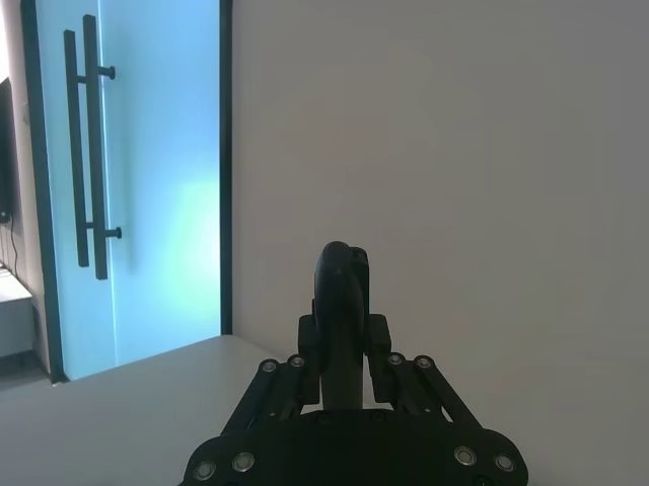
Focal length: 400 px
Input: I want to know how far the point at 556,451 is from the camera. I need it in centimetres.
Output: About 43.5 centimetres
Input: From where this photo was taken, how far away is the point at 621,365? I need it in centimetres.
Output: About 38.5 centimetres
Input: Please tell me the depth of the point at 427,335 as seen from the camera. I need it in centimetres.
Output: About 53.5 centimetres
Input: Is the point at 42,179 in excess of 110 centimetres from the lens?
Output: Yes
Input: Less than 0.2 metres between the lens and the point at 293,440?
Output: Yes
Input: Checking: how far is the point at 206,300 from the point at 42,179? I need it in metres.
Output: About 1.108 metres
